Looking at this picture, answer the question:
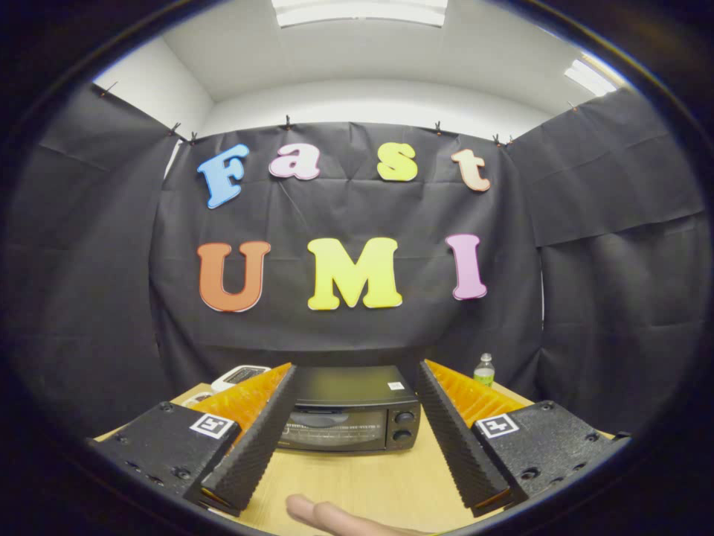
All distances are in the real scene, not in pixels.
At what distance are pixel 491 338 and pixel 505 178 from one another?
0.942 metres

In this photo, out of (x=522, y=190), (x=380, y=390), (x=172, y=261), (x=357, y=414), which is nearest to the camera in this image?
(x=357, y=414)

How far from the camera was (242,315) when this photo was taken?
0.818m

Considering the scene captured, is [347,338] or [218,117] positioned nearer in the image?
[347,338]

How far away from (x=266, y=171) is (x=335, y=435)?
114.9cm

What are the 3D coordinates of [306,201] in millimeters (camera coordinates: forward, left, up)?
(970, 213, 320)

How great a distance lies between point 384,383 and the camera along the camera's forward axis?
0.469 metres

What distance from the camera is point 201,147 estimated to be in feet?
3.241

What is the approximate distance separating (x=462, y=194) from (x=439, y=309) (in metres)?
0.629

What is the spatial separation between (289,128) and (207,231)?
30.13 inches

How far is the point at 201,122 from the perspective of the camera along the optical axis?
114.6cm

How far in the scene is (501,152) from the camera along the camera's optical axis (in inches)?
43.73

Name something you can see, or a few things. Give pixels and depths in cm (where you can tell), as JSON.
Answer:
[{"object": "wooden table", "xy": [361, 480]}, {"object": "small clear bottle", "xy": [484, 370]}, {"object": "black toaster oven", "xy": [347, 418], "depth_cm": 35.5}]

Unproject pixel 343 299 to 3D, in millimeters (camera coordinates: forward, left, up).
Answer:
(867, 50, -130)

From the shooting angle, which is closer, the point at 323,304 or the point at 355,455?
the point at 355,455

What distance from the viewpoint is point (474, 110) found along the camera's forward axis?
129.6 centimetres

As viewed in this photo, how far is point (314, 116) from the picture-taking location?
116.7cm

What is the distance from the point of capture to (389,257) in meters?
0.929
